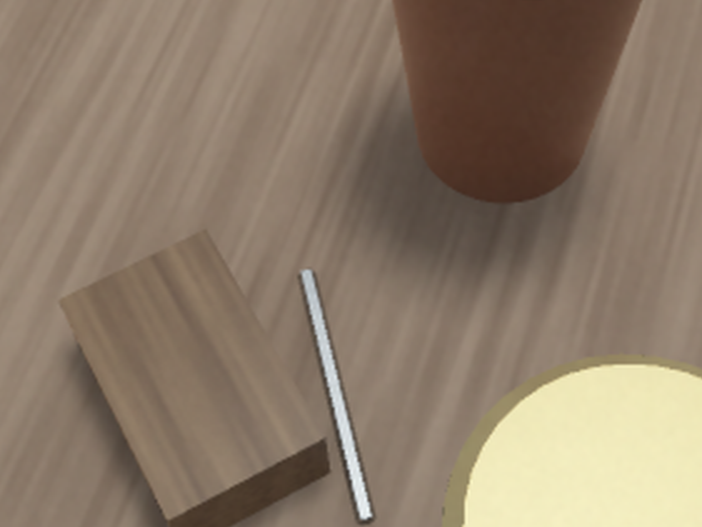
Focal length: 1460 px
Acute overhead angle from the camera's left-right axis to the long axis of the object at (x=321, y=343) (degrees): 77°
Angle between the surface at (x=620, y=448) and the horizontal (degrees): 0°
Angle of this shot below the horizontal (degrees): 62°
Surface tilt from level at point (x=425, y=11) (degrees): 84°
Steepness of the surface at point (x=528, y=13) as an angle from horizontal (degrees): 84°
